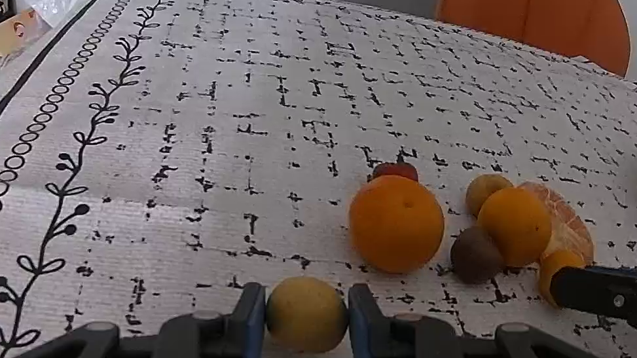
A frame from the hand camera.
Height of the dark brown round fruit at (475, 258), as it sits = 1.9 centimetres
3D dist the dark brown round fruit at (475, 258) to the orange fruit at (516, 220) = 2.9 centimetres
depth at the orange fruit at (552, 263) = 21.6 centimetres
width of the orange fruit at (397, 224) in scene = 4.2 centimetres
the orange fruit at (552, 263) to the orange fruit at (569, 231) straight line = 3.3 centimetres
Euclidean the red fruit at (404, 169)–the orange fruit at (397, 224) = 5.5 centimetres
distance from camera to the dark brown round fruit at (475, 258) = 20.8 centimetres
